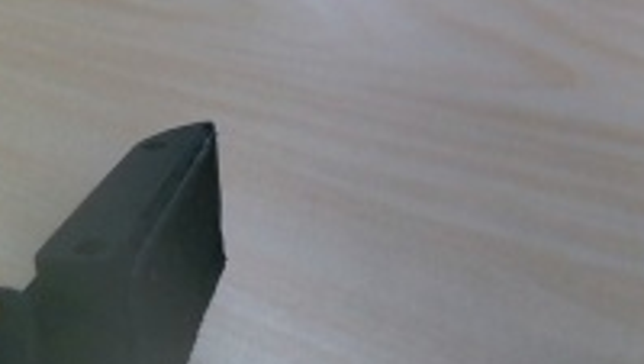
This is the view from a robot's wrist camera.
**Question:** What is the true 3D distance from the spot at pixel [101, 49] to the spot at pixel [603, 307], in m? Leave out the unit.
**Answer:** 0.156

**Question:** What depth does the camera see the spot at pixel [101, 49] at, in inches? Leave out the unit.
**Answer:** 8.3

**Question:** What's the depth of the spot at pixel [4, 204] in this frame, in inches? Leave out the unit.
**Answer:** 7.1

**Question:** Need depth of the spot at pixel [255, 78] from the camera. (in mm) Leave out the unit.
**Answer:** 191

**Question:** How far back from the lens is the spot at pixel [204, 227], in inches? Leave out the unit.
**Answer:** 3.6

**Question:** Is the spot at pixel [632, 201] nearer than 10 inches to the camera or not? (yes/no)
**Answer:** Yes.

